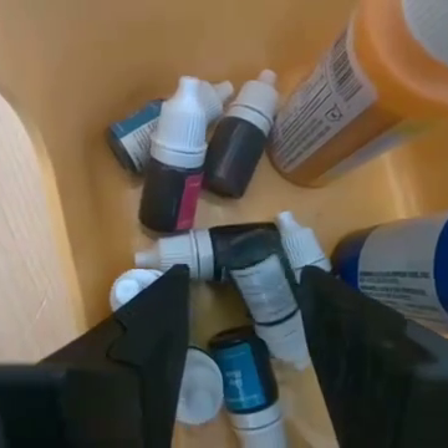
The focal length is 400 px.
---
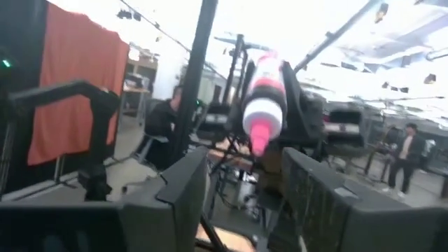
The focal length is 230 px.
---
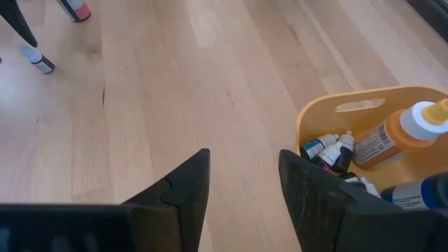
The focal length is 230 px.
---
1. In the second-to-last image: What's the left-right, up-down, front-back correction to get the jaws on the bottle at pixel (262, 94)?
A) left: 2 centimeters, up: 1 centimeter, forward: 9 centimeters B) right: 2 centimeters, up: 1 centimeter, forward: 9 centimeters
B) right: 2 centimeters, up: 1 centimeter, forward: 9 centimeters
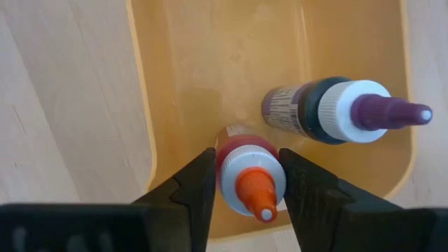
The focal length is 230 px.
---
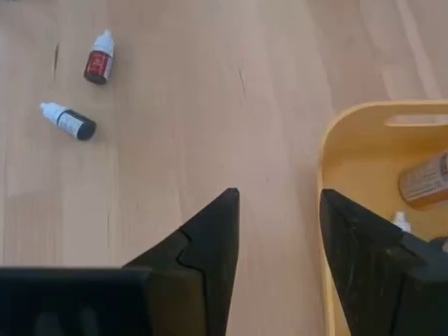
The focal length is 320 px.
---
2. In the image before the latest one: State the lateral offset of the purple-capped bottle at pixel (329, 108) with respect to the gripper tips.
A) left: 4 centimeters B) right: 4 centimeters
B) right: 4 centimeters
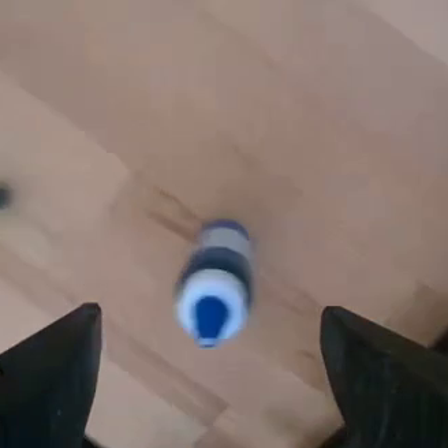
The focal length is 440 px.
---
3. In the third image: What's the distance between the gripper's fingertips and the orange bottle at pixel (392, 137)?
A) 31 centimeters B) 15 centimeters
B) 15 centimeters
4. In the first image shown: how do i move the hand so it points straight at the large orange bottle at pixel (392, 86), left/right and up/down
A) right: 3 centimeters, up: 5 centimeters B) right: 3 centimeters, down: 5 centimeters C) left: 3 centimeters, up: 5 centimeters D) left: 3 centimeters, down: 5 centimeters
A) right: 3 centimeters, up: 5 centimeters
